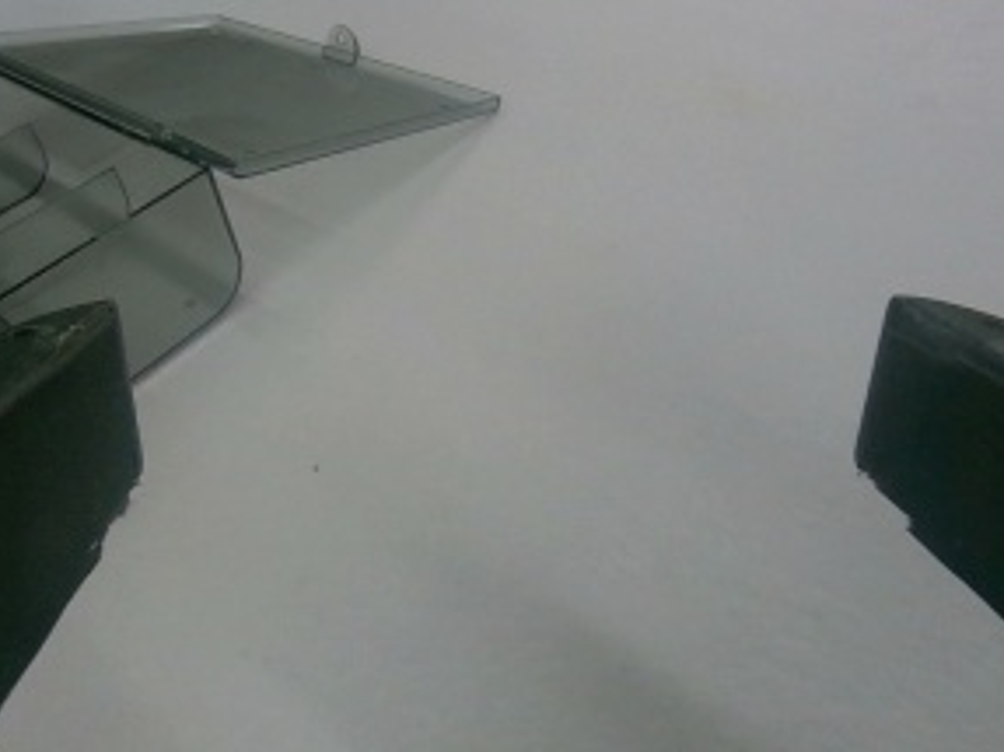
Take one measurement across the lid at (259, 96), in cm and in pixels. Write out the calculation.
True size ≈ 15.7 cm
Edge pixels: (54, 96), (495, 96)
Size in pixels = 495 − 54 = 441 px
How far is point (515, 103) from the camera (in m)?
0.293
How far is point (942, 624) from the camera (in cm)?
14.1
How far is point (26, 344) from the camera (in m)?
0.076
